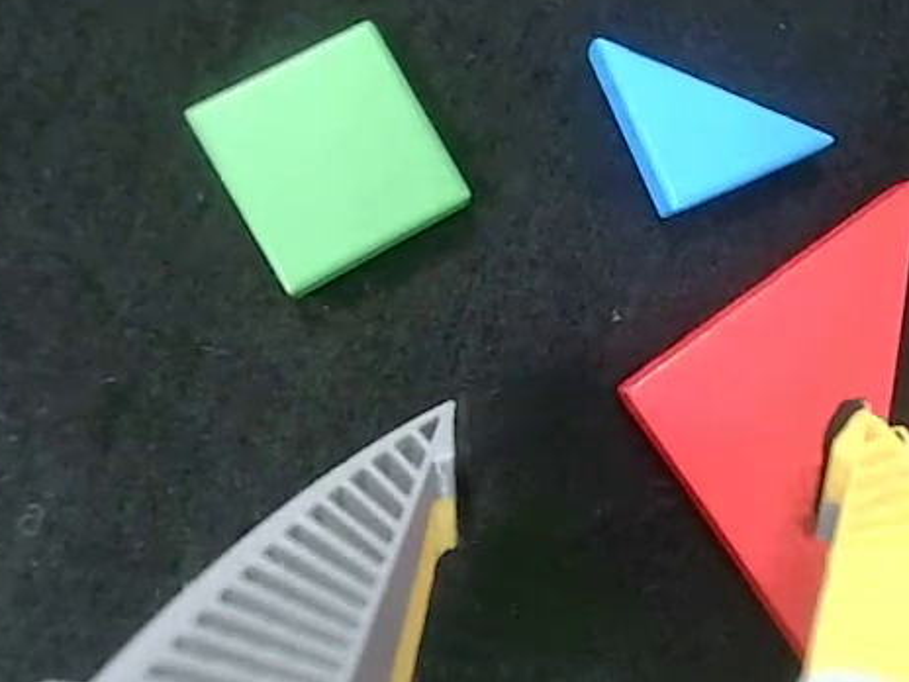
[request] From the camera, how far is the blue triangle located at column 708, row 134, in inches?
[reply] The depth is 6.3 in.
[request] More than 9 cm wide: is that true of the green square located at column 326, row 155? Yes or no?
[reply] No
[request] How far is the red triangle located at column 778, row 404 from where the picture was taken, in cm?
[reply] It's roughly 15.5 cm from the lens.
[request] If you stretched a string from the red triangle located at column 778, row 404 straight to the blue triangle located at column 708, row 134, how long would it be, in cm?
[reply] About 4.9 cm apart.
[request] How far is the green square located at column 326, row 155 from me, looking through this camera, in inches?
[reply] I'd estimate 5.8 in.
